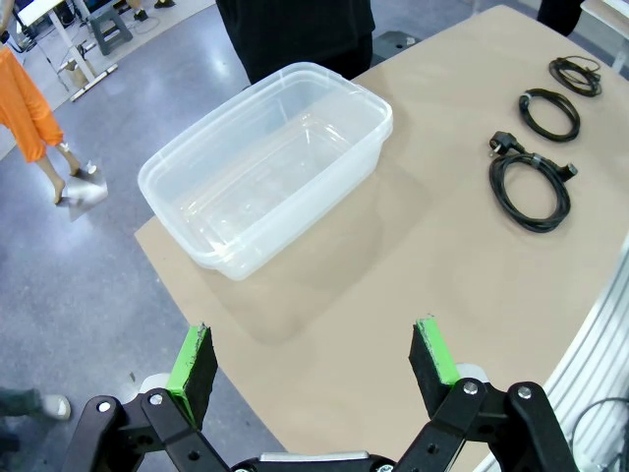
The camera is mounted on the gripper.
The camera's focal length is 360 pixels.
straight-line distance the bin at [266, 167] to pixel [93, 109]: 247 centimeters
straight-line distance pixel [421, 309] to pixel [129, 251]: 156 centimeters
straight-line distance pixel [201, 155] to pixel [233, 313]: 24 centimeters
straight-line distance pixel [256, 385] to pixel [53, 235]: 197 centimeters
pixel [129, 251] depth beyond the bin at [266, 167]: 104 centimeters
